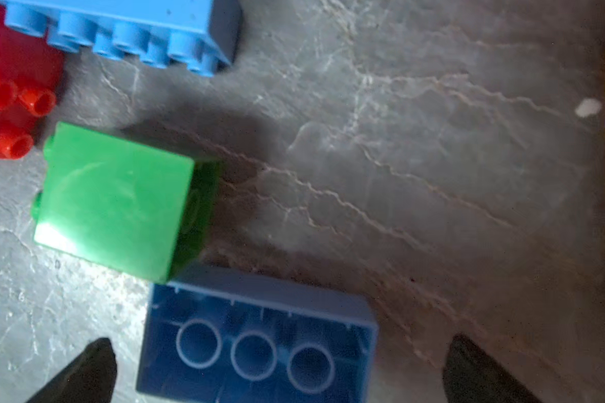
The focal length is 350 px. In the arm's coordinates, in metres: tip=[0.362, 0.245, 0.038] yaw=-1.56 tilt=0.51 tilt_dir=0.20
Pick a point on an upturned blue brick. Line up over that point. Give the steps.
Upturned blue brick: at (256, 355)
Going straight down, the gripper lands at: (272, 352)
Gap right in the picture ≈ -0.005 m
Gap up in the picture ≈ -0.002 m
Picture right, in the arm's axes = (cos(yaw), sin(yaw)) = (cos(-1.56), sin(-1.56)) = (0.011, -1.000)
Picture up, in the arm's axes = (-sin(yaw), cos(yaw)) = (1.000, 0.011)
Move = gap right × picture right + gap up × picture up = -0.005 × (0.011, -1.000) + (-0.002) × (1.000, 0.011) = (-0.002, 0.005) m
New position = tip + move = (0.362, 0.245) + (-0.002, 0.005) = (0.360, 0.250) m
Length of the move = √((-0.002)² + 0.005²) = 0.005 m
Lined up already (within 0.02 m)? 0.005 < 0.02, so yes
